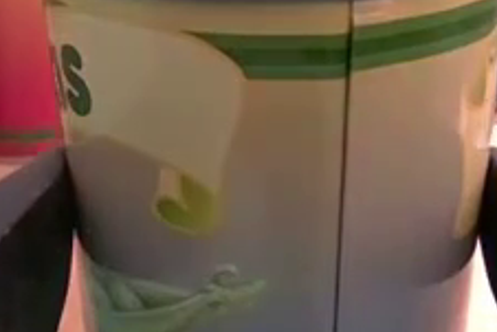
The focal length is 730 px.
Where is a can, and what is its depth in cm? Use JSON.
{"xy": [275, 161], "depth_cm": 8.1}
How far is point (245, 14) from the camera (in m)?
0.07
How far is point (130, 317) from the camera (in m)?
0.09
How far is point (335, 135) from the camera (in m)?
0.08
